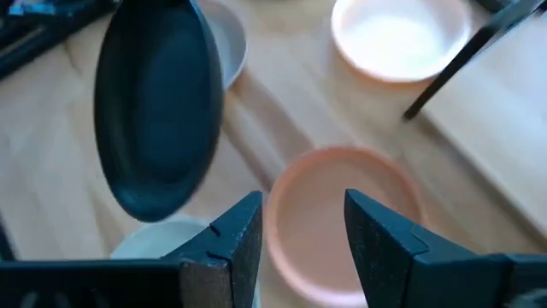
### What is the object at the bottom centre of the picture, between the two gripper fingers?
A pink plate or shallow bowl.

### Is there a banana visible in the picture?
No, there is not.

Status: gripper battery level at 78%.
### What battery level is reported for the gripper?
78%.

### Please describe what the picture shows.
The picture shows a black gripper above a light wooden surface holding several round plates or bowls in pink and pale colours, with a dark oval object at the upper left.

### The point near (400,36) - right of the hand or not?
Yes

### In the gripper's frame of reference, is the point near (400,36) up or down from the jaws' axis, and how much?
76 mm up

